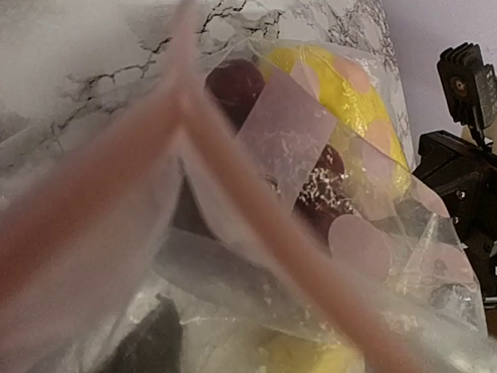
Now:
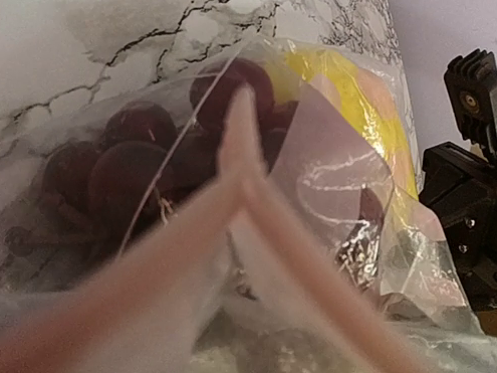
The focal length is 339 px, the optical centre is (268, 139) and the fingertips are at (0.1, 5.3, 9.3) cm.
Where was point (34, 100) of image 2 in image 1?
[103, 71]
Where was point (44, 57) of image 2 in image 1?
[110, 43]
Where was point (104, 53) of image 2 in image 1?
[151, 44]
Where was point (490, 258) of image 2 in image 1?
[480, 231]
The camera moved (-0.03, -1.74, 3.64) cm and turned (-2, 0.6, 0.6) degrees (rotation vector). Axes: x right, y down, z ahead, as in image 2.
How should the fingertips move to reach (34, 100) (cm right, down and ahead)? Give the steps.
In image 1: (103, 71)
Lens distortion: too large to triangulate
Depth by eye ≈ 7.4 cm
Right of the camera ≈ -6.1 cm
Down from the camera ≈ -1.0 cm
Offset = (right, down, depth) - fingertips = (-6.1, -1.0, 7.4) - (0.1, 5.3, 9.3) = (-6.2, -6.3, -1.9) cm
If I closed now, would that point be between the fingertips? no
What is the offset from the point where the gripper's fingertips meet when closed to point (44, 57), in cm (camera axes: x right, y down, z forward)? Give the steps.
In image 1: (110, 43)
Lens distortion: too large to triangulate
Depth by eye ≈ 7.7 cm
Right of the camera ≈ -6.1 cm
Down from the camera ≈ -2.2 cm
Offset = (right, down, depth) - fingertips = (-6.1, -2.2, 7.7) - (0.1, 5.3, 9.3) = (-6.2, -7.5, -1.6) cm
If I closed now, would that point be between the fingertips? no
